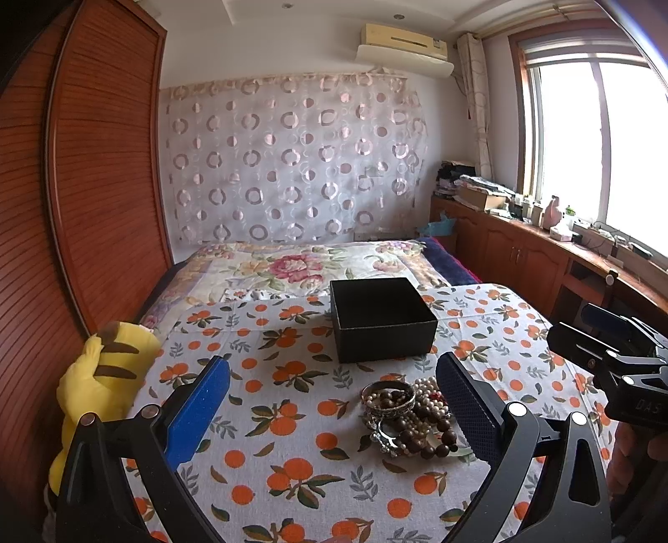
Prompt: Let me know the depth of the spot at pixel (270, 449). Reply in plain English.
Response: The z-distance from the camera to the spot at pixel (270, 449) is 20.8 cm.

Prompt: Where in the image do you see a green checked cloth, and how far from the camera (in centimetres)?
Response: There isn't a green checked cloth in this view.

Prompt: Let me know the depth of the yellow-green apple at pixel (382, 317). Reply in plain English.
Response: No yellow-green apple in view, so I can't say.

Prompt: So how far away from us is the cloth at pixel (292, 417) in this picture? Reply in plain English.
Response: The cloth at pixel (292, 417) sits 24.5 cm from the camera.

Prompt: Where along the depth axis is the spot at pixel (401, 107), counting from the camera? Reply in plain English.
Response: Along the camera's viewing axis, the spot at pixel (401, 107) is 179.8 cm out.

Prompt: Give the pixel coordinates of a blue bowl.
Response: No blue bowl in view, so I can't say.

